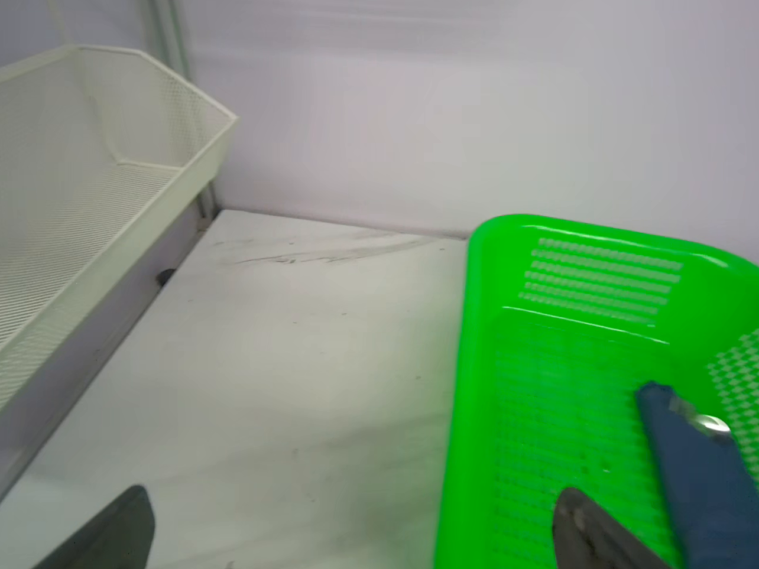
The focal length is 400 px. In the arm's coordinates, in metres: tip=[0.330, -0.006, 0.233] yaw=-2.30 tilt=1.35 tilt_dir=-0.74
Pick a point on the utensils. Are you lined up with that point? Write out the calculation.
Utensils: at (709, 423)
Spot straight below the gripper: below the image
Offset right in the image ~ 0.303 m
Offset up in the image ~ 0.144 m
Image right, in the arm's axes = (cos(yaw), sin(yaw)) = (cos(-2.30), sin(-2.30)) = (-0.666, -0.746)
Image up, in the arm's axes = (-sin(yaw), cos(yaw)) = (0.746, -0.666)
Move = offset right * image right + offset up * image up = 0.303 * (-0.666, -0.746) + 0.144 * (0.746, -0.666) = (-0.094, -0.322) m
Goal = tip + move = (0.330, -0.006) + (-0.094, -0.322) = (0.236, -0.328) m
Length of the move = sqrt((-0.094)**2 + (-0.322)**2) = 0.335 m
Lined up (within 0.02 m)? 0.335 >= 0.02, so no
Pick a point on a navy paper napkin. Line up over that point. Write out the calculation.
Navy paper napkin: at (709, 506)
Spot straight below the gripper: below the image
Offset right in the image ~ 0.260 m
Offset up in the image ~ 0.084 m
Image right, in the arm's axes = (cos(yaw), sin(yaw)) = (cos(-2.30), sin(-2.30)) = (-0.666, -0.746)
Image up, in the arm's axes = (-sin(yaw), cos(yaw)) = (0.746, -0.666)
Move = offset right * image right + offset up * image up = 0.260 * (-0.666, -0.746) + 0.084 * (0.746, -0.666) = (-0.110, -0.250) m
Goal = tip + move = (0.330, -0.006) + (-0.110, -0.250) = (0.220, -0.256) m
Length of the move = sqrt((-0.110)**2 + (-0.250)**2) = 0.273 m
Lined up already (within 0.02 m)? 0.273 >= 0.02, so no
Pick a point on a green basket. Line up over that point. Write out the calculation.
Green basket: at (472, 377)
Spot straight below the gripper: below the image
Offset right in the image ~ 0.080 m
Offset up in the image ~ 0.125 m
Image right, in the arm's axes = (cos(yaw), sin(yaw)) = (cos(-2.30), sin(-2.30)) = (-0.666, -0.746)
Image up, in the arm's axes = (-sin(yaw), cos(yaw)) = (0.746, -0.666)
Move = offset right * image right + offset up * image up = 0.080 * (-0.666, -0.746) + 0.125 * (0.746, -0.666) = (0.040, -0.143) m
Goal = tip + move = (0.330, -0.006) + (0.040, -0.143) = (0.370, -0.149) m
Length of the move = sqrt(0.040**2 + (-0.143)**2) = 0.148 m
Lined up already (within 0.02 m)? 0.148 >= 0.02, so no
